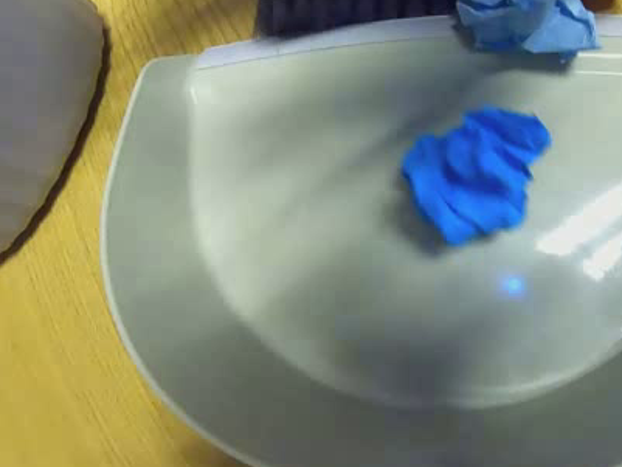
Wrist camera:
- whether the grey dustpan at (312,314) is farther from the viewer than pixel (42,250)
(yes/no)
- no
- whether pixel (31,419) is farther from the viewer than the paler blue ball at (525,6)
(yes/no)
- yes
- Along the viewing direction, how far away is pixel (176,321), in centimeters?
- I'd estimate 14.5cm.
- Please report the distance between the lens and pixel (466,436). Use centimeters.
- 12.1cm or so.
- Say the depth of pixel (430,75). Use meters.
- Pixel (430,75) sits about 0.157m away.
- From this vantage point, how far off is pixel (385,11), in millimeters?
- I'd say 162mm.
